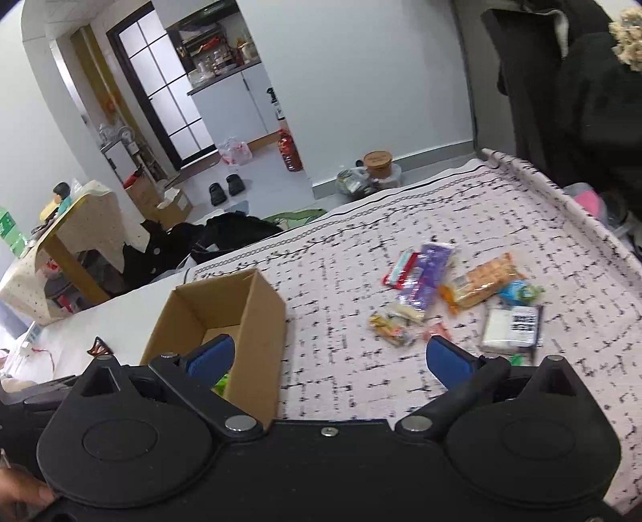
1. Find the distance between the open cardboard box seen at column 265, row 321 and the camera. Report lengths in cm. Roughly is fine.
35 cm
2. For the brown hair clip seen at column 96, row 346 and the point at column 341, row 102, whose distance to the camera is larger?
The point at column 341, row 102
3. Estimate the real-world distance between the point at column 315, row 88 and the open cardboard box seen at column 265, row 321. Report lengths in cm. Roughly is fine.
121 cm
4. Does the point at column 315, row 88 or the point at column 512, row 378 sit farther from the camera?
The point at column 315, row 88
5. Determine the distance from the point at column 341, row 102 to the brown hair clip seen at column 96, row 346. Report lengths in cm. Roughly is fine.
132 cm
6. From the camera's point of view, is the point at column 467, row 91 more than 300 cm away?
No
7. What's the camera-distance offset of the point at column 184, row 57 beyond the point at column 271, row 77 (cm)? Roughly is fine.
97 cm
